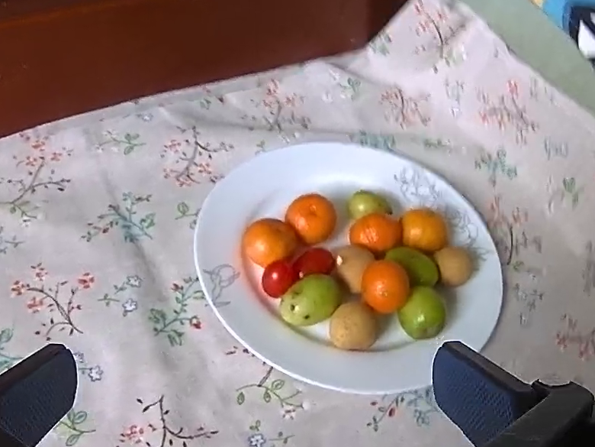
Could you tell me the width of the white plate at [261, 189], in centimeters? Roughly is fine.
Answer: 20 centimeters
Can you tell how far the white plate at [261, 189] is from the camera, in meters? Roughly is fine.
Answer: 0.40 meters
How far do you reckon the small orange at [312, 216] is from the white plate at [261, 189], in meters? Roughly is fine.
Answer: 0.05 meters
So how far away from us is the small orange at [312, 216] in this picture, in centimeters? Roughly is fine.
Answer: 36 centimeters
